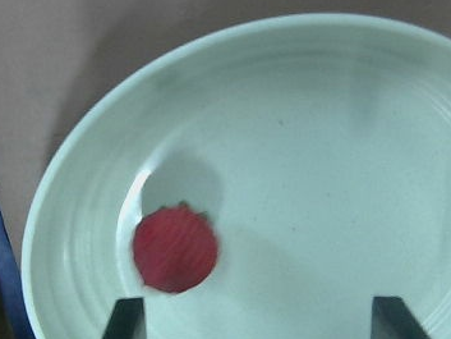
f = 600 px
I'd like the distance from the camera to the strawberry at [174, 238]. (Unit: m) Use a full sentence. The picture puts the strawberry at [174, 238] at a depth of 0.220 m.
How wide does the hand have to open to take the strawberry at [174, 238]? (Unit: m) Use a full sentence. The strawberry at [174, 238] is approximately 0.032 m in width.
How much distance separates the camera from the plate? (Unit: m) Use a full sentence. From where the picture was taken, the plate is about 0.217 m away.
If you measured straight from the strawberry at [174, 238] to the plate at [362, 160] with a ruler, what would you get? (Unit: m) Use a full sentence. Measured point to point, the strawberry at [174, 238] and the plate at [362, 160] are 0.074 m apart.
